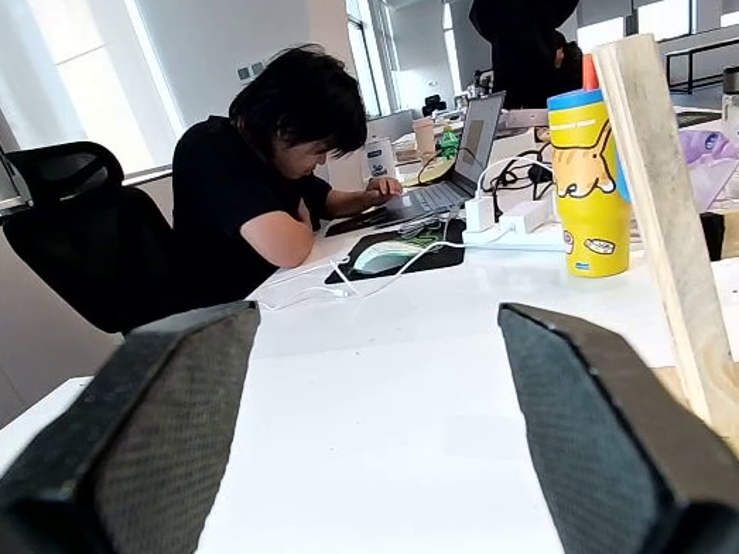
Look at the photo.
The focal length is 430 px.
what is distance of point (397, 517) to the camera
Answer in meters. Approx. 0.267m
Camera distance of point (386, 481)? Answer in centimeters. Approx. 29.7cm
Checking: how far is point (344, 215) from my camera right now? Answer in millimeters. Approx. 1212mm
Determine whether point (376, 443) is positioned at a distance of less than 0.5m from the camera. Yes
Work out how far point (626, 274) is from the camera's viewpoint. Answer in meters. Approx. 0.501m
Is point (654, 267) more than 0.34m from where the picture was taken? No
